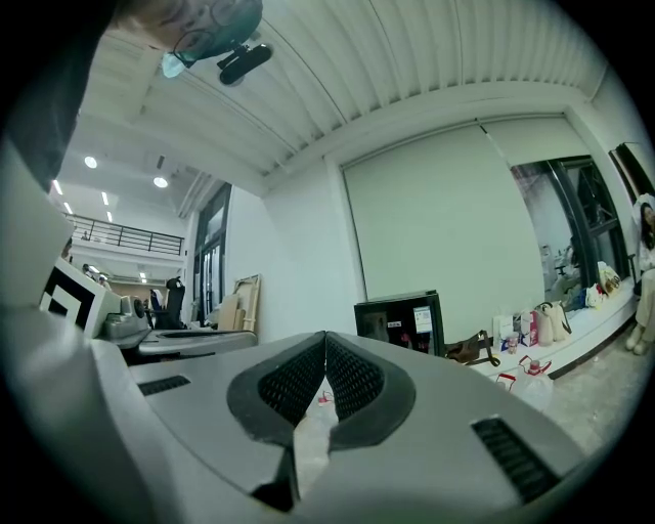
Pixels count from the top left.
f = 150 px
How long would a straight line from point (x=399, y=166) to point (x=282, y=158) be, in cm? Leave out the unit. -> 151.0
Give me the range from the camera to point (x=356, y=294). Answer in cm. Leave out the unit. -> 132.1
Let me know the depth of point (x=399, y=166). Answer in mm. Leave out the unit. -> 1412
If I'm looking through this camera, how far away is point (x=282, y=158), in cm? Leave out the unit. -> 186.3
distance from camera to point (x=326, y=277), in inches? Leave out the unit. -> 59.2
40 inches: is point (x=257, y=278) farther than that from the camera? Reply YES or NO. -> YES
